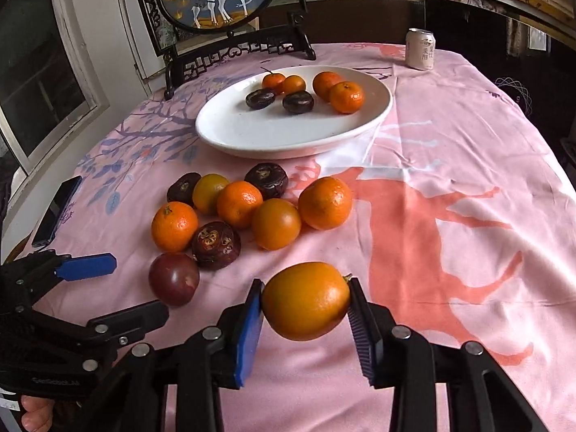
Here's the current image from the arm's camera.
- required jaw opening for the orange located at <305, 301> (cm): 3.9
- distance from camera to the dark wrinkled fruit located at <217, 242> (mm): 177
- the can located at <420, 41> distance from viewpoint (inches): 14.5
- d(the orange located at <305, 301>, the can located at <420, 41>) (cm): 52.9
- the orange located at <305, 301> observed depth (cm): 9.9
